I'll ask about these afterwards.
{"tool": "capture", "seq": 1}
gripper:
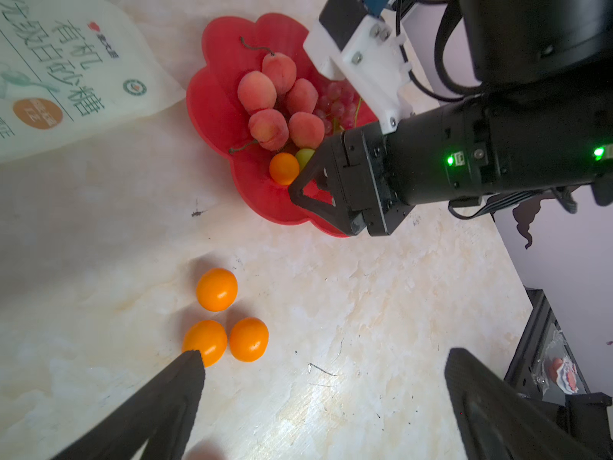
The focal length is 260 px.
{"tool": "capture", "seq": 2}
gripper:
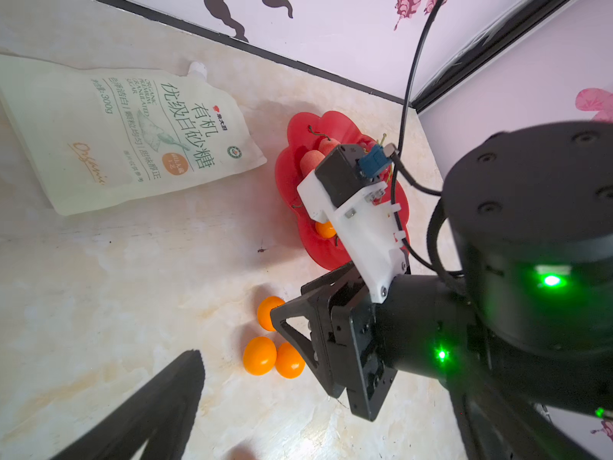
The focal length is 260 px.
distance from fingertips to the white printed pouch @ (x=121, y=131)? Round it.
27 centimetres
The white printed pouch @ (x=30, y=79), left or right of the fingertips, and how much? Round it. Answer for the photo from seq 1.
22 centimetres left
